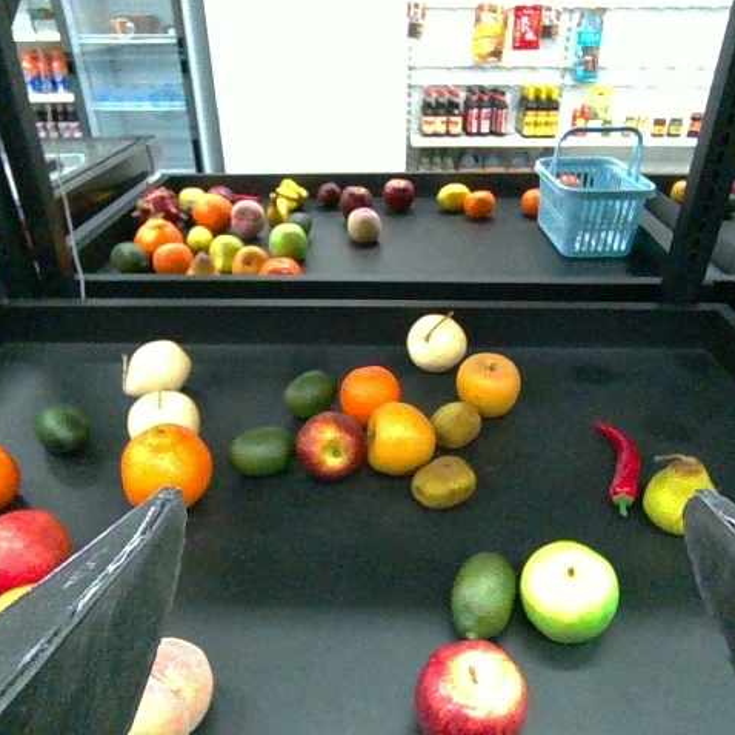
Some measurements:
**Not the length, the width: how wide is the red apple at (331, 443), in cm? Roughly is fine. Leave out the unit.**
8

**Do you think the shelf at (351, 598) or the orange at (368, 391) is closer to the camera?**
shelf

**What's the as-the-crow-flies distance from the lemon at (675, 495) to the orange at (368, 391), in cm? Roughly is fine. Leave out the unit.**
37

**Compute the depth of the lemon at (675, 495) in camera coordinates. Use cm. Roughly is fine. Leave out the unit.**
62

